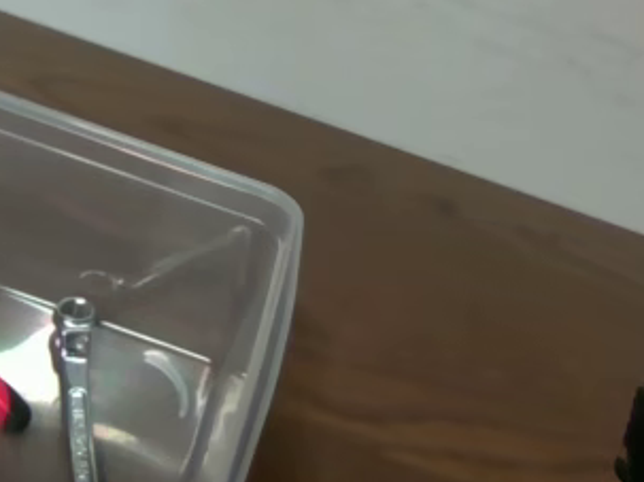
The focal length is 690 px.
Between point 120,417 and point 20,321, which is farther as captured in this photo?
point 20,321

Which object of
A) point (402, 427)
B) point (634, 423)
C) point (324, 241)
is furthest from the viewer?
point (324, 241)

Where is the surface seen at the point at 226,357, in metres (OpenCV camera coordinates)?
(-0.048, 0.057, 0.344)

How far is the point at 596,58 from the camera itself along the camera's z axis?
557 millimetres

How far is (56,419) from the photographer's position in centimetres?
28.6

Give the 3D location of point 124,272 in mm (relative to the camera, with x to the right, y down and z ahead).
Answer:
(-95, 15, 328)

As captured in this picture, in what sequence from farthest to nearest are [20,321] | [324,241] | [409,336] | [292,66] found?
[292,66], [324,241], [409,336], [20,321]

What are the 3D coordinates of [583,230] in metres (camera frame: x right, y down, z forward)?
(0.224, -0.010, 0.605)

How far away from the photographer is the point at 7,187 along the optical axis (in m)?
0.305

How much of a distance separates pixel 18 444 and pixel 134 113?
11.99 inches

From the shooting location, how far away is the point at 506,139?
603mm

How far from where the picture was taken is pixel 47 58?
0.544 meters

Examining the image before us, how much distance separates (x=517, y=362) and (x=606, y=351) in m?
0.080

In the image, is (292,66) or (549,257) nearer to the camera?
(549,257)

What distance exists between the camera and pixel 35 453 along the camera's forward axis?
271 millimetres

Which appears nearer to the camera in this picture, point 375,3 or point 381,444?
point 381,444

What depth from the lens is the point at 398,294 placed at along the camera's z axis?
0.442 m

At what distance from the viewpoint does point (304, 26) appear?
22.35 inches

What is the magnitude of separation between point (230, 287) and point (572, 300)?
0.289m

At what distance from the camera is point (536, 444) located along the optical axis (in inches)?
14.62

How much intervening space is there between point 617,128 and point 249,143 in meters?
0.310

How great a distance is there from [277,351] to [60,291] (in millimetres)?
159
